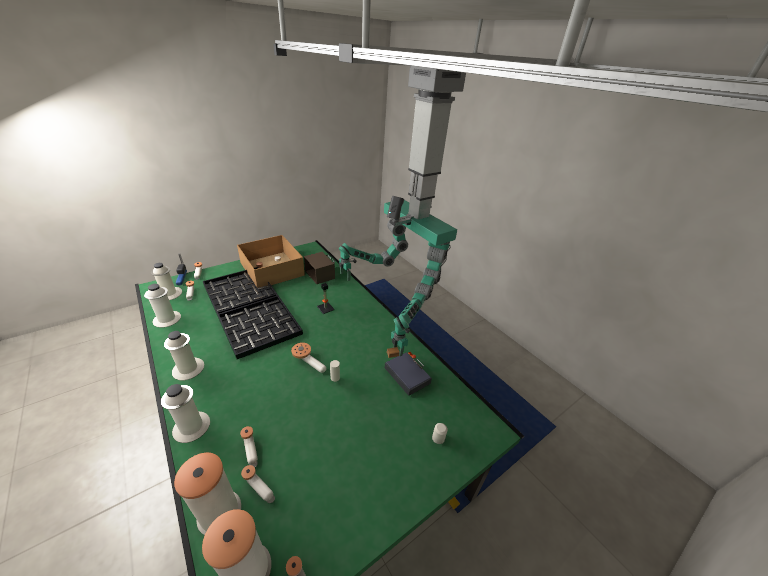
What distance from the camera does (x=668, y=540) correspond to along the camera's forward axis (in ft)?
7.12

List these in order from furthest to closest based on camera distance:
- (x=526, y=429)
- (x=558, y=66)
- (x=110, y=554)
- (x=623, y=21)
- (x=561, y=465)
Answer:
(x=526, y=429)
(x=561, y=465)
(x=623, y=21)
(x=110, y=554)
(x=558, y=66)

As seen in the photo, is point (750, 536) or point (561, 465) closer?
point (750, 536)

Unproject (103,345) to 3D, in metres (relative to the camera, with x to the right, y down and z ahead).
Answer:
(-2.666, 0.547, 3.197)

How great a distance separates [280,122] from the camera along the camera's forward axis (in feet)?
11.79

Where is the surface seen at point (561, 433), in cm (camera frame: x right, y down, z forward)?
(144.9, 118.7, 274.5)

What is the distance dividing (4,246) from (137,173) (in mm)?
1200

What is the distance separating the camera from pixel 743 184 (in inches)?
74.40

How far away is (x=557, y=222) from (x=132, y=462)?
3711 millimetres

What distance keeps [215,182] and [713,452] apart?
483.5cm

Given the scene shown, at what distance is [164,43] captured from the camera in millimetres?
2773

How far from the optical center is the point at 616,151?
2340 mm

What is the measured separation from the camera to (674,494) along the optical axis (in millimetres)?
2408

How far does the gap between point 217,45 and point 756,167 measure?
397.1 cm

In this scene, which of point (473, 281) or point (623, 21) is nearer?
point (623, 21)

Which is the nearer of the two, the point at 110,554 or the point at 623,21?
the point at 110,554

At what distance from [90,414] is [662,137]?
451.2 cm

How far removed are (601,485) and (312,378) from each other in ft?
7.27

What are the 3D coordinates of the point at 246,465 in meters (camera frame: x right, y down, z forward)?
(-0.676, 0.873, 1.653)

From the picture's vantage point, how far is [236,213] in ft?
12.52

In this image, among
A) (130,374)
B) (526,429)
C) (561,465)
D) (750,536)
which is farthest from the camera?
(130,374)

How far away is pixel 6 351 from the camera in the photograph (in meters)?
3.07

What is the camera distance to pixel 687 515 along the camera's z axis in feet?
7.55
